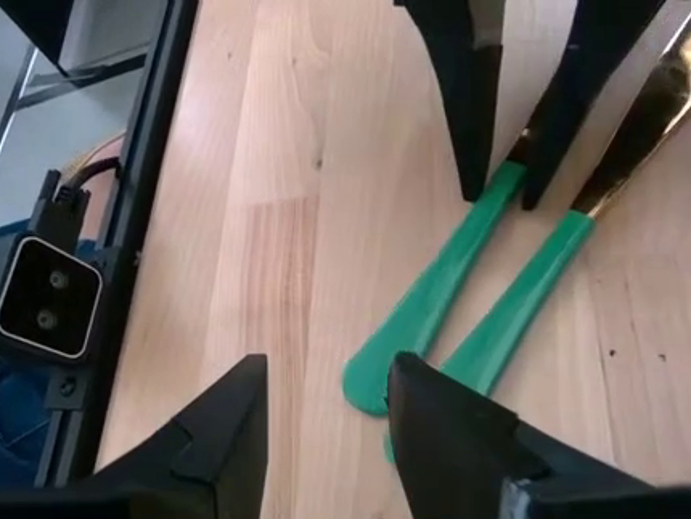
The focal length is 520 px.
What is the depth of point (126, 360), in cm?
23.4
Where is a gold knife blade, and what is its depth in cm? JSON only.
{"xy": [670, 81], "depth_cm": 17.4}
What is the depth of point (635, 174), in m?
0.168
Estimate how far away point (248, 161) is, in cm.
24.8
